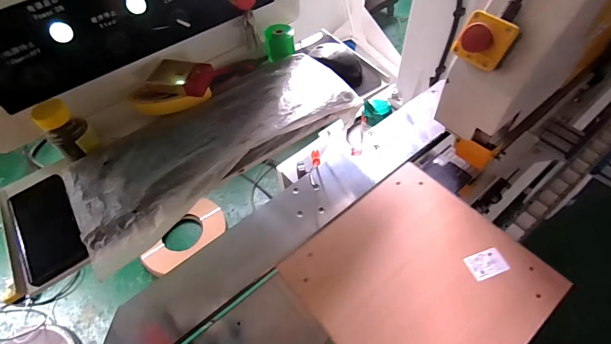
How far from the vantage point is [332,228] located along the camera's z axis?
593 mm

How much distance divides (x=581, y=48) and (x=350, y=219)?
581mm

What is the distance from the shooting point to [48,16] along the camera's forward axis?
1.537 ft

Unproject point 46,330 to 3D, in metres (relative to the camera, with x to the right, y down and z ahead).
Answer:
(-1.022, 0.628, 1.337)

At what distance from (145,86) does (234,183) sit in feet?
3.876

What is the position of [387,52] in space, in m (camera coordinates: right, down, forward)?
(0.390, -0.572, 1.618)

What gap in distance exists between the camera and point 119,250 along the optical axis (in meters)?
0.444

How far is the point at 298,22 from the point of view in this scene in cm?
153.7

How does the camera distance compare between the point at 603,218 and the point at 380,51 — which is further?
the point at 380,51

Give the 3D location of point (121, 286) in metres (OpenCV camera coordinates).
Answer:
(-0.777, 0.485, 1.430)

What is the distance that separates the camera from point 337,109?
0.550 m

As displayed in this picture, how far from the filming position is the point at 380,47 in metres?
1.610

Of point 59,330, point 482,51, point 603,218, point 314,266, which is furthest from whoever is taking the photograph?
point 59,330

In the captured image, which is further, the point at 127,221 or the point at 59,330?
the point at 59,330

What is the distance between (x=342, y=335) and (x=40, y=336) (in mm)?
1438

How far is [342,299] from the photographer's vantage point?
0.531 metres

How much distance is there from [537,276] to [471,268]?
0.331 ft

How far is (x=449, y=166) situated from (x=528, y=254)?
0.211 meters

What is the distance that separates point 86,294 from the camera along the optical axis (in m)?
1.481

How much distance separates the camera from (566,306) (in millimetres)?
1434

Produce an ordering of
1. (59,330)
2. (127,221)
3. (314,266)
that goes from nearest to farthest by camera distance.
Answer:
(127,221), (314,266), (59,330)

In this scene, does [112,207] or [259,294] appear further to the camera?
[259,294]

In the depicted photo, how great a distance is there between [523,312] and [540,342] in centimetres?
136.9
